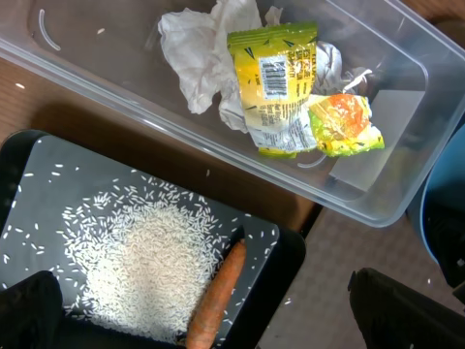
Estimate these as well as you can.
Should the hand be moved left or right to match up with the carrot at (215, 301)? right
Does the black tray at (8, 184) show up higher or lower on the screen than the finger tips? higher
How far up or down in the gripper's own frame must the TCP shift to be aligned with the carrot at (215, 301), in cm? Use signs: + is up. -17.6
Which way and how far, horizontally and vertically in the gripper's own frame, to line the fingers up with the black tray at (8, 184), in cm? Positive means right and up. (-16.3, -5.1)
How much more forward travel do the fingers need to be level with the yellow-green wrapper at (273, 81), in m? 0.153
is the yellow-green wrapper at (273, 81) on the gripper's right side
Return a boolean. true
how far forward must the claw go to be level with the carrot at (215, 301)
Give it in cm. 15.3
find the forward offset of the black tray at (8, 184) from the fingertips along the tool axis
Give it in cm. 16.1
